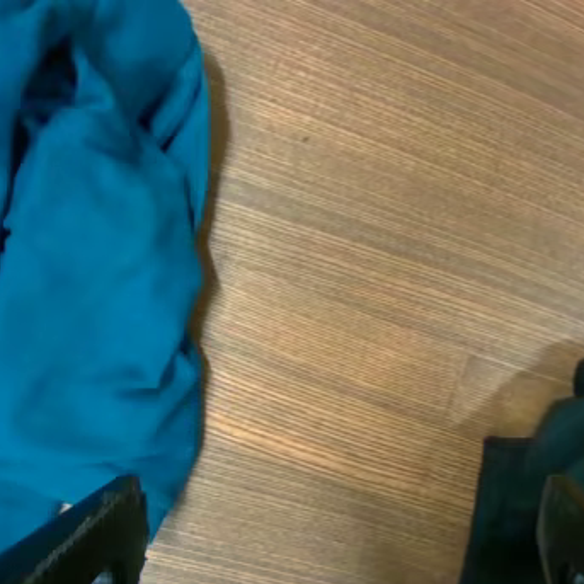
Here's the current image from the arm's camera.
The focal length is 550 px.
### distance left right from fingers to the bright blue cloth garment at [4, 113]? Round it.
15cm to the left

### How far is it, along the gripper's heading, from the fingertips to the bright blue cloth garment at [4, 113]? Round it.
18cm

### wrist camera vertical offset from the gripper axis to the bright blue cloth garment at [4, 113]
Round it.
4cm up

